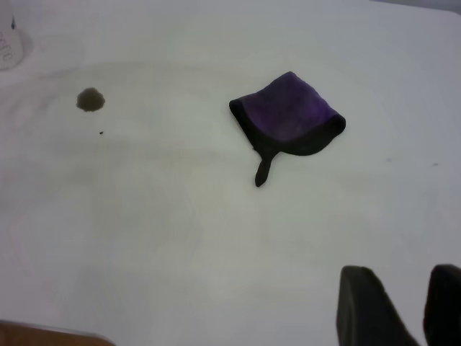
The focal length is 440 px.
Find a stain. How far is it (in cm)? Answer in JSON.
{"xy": [90, 100], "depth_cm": 59.4}
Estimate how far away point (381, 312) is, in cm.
9.7
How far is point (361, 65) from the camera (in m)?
0.65
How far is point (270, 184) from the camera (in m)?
0.54
